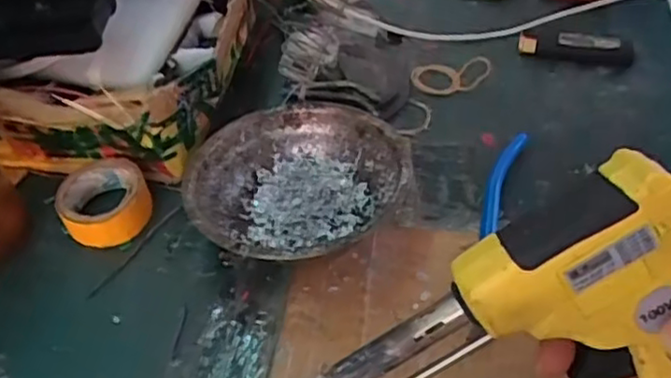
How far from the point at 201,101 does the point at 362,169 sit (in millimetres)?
113

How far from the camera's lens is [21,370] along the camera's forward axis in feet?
1.17

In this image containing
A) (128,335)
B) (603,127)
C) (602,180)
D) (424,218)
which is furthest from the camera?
(603,127)

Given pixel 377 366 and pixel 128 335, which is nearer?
pixel 377 366

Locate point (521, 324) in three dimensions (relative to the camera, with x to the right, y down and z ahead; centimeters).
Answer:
(6.6, 4.8, 23.7)

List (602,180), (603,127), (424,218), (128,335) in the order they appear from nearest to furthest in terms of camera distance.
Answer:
(602,180), (128,335), (424,218), (603,127)

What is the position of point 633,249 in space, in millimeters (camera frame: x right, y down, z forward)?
(101, 20, 227)

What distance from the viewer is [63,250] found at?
0.41 meters

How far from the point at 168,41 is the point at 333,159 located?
5.36 inches

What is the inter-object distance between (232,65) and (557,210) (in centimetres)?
29.2

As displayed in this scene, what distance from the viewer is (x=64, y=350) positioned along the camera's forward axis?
36.1 centimetres

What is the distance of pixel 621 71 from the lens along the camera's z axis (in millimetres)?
481

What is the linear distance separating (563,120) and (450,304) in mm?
260

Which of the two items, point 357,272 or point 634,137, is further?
point 634,137

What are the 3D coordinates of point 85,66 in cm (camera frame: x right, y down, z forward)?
(-16.2, -7.9, 43.2)

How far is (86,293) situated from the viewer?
0.39 metres

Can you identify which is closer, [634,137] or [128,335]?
[128,335]

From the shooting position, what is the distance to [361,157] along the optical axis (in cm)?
42.3

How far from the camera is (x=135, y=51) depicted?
1.430ft

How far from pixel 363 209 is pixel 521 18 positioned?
231 mm

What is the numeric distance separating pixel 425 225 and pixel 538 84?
0.16 meters

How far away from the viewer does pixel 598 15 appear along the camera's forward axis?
522 mm

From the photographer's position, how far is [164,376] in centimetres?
34.7
